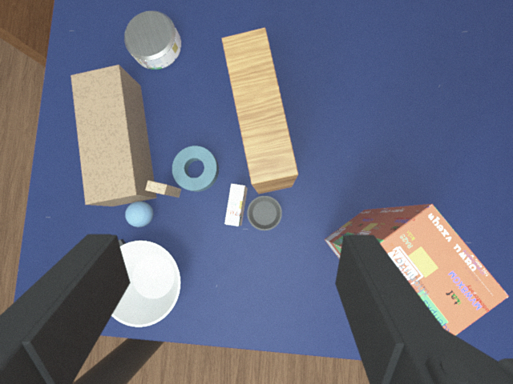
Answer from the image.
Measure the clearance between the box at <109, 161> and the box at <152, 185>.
around 0.4 inches
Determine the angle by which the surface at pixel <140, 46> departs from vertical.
around 90°
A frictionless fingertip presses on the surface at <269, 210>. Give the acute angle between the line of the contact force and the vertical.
around 0°
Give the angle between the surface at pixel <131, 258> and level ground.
around 62°
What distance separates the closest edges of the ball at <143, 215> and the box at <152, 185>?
around 0.9 inches
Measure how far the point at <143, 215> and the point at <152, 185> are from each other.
around 2.2 inches
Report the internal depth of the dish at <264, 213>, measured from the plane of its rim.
around 0.3 inches
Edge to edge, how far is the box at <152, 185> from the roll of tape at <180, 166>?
around 0.2 inches
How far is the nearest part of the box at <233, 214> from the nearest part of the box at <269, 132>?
around 0.6 inches
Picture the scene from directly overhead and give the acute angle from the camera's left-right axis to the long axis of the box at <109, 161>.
around 80°
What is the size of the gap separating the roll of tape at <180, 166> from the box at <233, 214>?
around 1.3 inches
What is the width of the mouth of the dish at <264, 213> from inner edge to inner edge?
around 1.9 inches
